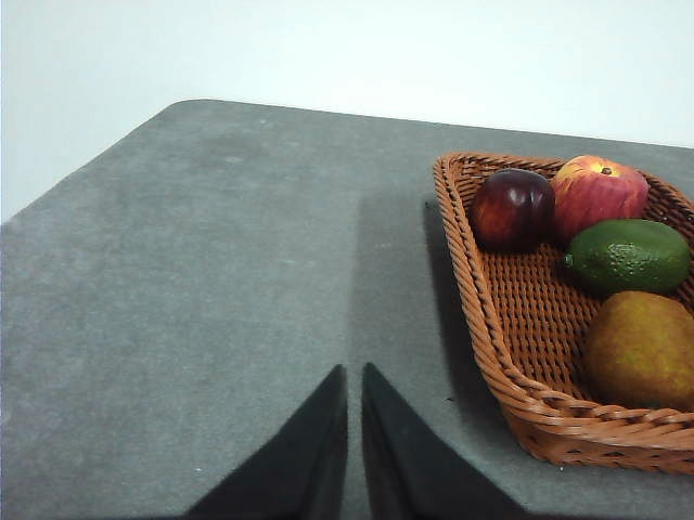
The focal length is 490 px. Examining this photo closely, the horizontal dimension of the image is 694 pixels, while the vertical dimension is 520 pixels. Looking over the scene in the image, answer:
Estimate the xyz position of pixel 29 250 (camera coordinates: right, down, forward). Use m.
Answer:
(-0.239, -0.007, 0.364)

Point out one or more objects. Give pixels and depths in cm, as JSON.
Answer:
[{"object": "brown wicker basket", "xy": [489, 324], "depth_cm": 23.8}, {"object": "golden oval fruit", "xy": [643, 347], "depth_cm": 24.5}]

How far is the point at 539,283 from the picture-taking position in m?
0.368

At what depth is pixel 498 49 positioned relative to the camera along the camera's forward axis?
657 mm

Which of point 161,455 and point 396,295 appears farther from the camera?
point 396,295

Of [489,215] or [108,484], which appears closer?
[108,484]

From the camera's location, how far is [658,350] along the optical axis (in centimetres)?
24.3

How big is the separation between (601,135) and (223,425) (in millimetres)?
684

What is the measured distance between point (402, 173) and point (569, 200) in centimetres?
21.1

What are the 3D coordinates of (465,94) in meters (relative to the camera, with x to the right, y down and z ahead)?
(0.155, -0.233, 0.692)

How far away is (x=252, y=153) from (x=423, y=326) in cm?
33.1

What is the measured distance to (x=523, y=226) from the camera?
1.204 feet

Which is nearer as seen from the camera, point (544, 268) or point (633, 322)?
point (633, 322)

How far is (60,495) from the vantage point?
212 millimetres

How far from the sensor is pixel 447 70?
675 millimetres

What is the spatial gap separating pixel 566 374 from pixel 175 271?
0.881 feet

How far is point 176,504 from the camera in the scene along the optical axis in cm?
21.4

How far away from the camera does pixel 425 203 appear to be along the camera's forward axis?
485 millimetres
